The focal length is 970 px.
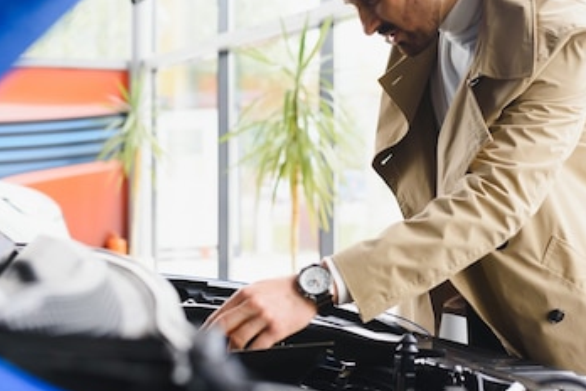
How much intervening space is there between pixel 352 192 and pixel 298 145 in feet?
1.92

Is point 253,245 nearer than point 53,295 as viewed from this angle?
No

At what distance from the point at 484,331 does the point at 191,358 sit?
46.6 inches

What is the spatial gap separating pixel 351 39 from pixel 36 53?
16.0ft

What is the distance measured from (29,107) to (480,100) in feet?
23.4

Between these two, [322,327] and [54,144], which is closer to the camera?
[322,327]

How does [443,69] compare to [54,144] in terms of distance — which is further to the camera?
[54,144]

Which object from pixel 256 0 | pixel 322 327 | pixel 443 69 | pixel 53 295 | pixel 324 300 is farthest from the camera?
pixel 256 0

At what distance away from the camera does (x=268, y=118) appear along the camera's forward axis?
5.45 m

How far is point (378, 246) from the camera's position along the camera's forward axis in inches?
55.5

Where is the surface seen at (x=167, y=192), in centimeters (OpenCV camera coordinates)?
(-110, -2, 848)

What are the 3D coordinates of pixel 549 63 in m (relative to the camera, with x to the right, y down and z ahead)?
(0.43, -0.22, 1.62)

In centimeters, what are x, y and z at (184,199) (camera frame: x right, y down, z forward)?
(-92, 3, 822)

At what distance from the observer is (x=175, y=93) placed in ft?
27.3

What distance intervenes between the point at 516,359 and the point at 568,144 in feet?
1.29

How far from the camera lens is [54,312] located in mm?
737

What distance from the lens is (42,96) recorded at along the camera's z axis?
8416 millimetres

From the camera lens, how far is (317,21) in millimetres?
5640

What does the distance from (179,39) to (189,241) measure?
1.72m

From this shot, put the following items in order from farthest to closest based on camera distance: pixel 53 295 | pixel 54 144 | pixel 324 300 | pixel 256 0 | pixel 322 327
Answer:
pixel 54 144
pixel 256 0
pixel 322 327
pixel 324 300
pixel 53 295

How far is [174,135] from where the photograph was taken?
27.2 ft

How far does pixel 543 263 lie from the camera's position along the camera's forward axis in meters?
1.66

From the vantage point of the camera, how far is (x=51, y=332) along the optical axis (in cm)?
73
